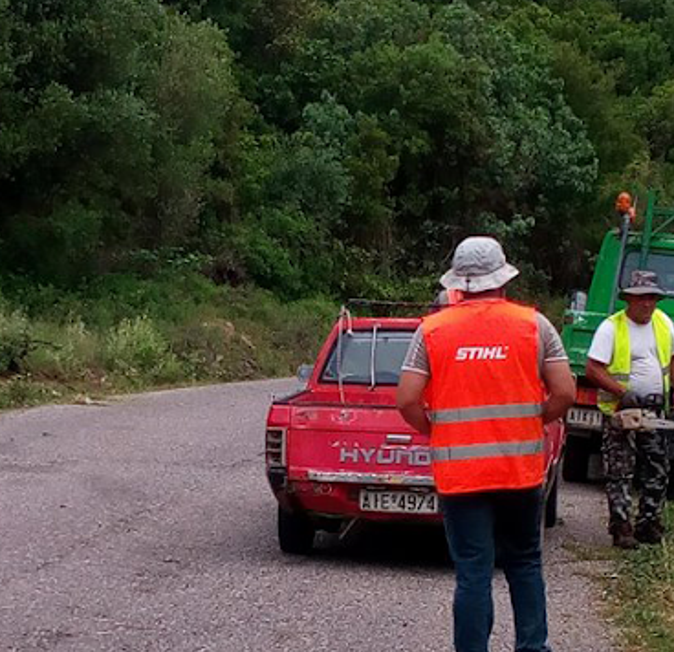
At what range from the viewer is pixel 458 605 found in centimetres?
643

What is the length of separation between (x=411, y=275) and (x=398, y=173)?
306 cm

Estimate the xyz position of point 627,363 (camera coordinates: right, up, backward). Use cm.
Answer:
(193, -25, -1044)

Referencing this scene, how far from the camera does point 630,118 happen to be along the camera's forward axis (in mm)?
56800

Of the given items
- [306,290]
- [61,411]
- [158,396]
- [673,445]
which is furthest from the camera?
[306,290]

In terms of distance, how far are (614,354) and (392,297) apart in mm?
31339

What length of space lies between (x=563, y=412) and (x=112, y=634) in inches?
100

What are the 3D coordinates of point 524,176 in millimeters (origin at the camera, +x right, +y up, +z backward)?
(5516, 4383, -46360)

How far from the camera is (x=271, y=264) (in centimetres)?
3920

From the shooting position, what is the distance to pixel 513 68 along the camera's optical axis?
48.5 meters

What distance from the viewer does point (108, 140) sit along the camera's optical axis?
31.5 meters

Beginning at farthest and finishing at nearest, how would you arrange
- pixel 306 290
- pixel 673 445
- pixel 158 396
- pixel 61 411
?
1. pixel 306 290
2. pixel 158 396
3. pixel 61 411
4. pixel 673 445

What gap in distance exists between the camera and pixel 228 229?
39.3 m

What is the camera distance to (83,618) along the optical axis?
7915mm

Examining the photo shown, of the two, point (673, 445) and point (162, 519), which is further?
point (673, 445)

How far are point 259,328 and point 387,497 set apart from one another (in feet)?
83.2

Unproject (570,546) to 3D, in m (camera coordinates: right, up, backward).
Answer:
(1.62, -1.53, -10.87)

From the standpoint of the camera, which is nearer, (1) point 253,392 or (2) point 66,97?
(1) point 253,392

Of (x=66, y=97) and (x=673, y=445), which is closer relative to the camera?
(x=673, y=445)

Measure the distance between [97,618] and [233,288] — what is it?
2985cm

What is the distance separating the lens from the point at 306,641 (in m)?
7.61

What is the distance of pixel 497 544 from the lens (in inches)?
262

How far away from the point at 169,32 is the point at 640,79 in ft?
109
